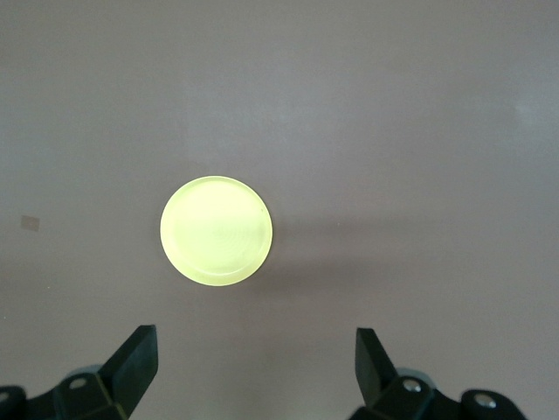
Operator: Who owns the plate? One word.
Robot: Unknown
Operator: Tell me the distance from the viewpoint to pixel x=272, y=201. Use cm.
Robot: 57.3
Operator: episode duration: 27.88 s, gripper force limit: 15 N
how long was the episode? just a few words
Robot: 27.88 s
Operator: For this image, is pixel x=474, y=99 less than 40 centimetres away from the camera? Write 1 for yes and 0 for no.
Robot: 0
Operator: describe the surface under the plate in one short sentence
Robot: It's a plain, smooth greyish surface with a few faint marks.
Operator: How much distance separates the camera from the yellow plate at x=216, y=229 in cm?
Robot: 57.2
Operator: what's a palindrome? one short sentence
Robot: A palindrome is a word or phrase that reads the same forwards and backwards.
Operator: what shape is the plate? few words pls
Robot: round, like a disc
